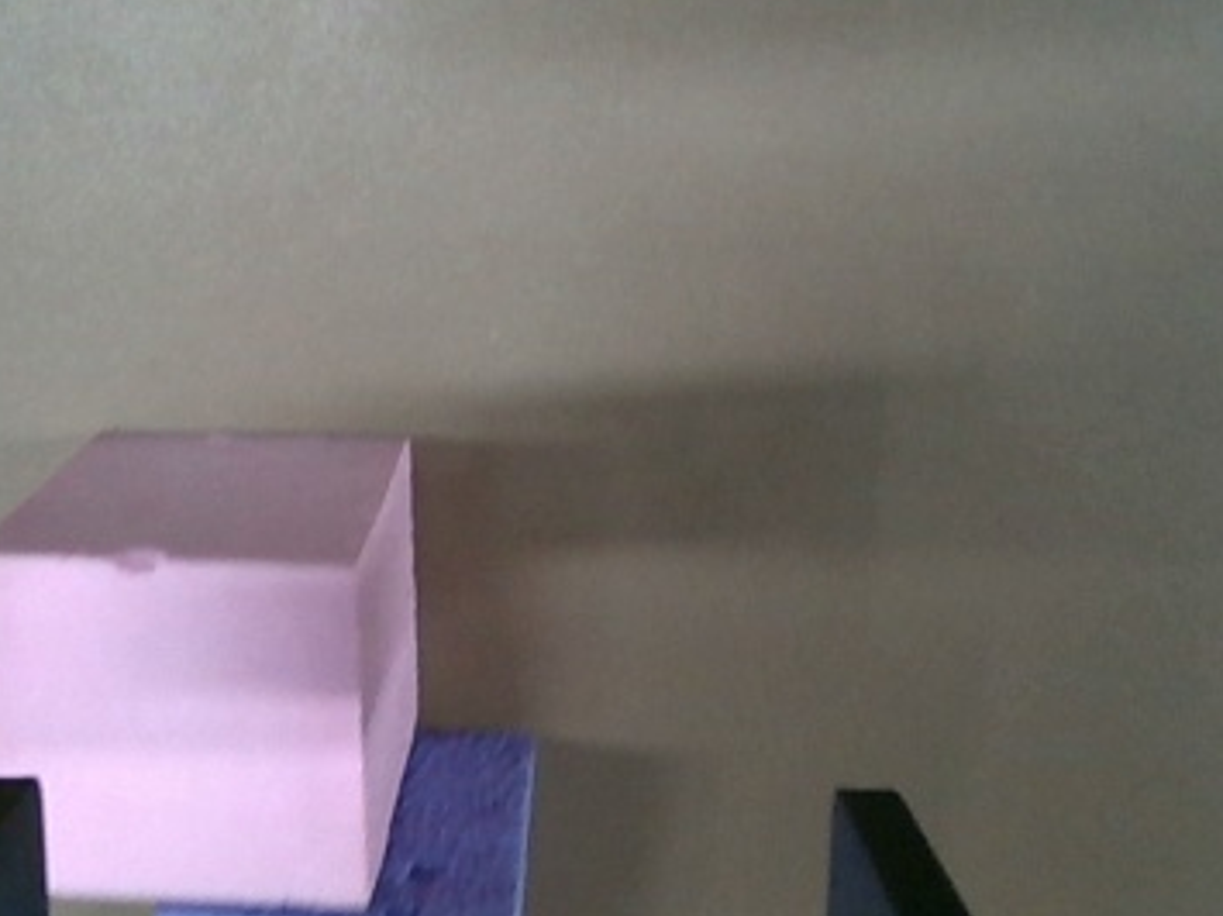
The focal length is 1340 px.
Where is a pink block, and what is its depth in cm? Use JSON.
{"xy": [187, 614], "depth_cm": 20.2}
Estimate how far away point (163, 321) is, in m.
0.252
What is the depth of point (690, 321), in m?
0.246
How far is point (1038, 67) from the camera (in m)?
0.230
